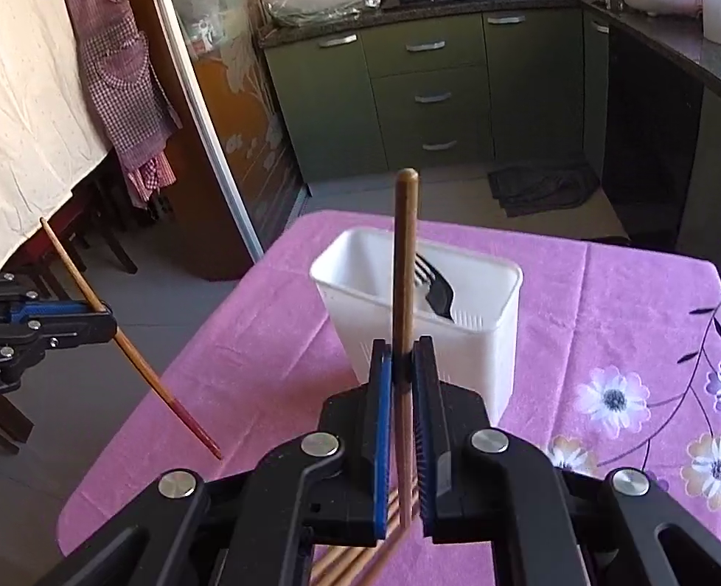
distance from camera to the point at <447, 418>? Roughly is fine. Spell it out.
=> Four inches
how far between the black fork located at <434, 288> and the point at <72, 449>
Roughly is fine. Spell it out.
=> Sixty-three inches
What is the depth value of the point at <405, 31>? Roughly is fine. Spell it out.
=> Fifty-nine inches
